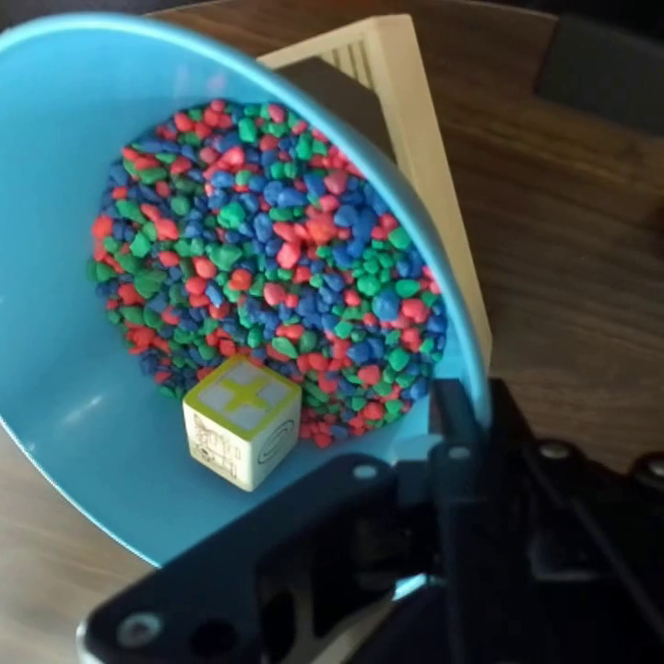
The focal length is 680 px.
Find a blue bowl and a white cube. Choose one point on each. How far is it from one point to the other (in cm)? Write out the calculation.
Blue bowl: pixel (22, 231), depth ≈ 21.0 cm
White cube: pixel (242, 425), depth ≈ 21.2 cm
Gap in the image plane ≈ 9.1 cm
Depth gap = 21.2 - 21.0 = 0.2 cm
Straight-line distance = √(gap in the image plane² + depth gap²) = √(9.1² + 0.2²) = 9.1 cm
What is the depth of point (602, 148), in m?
0.24
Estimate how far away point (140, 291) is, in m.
0.23
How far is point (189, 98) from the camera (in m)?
0.20
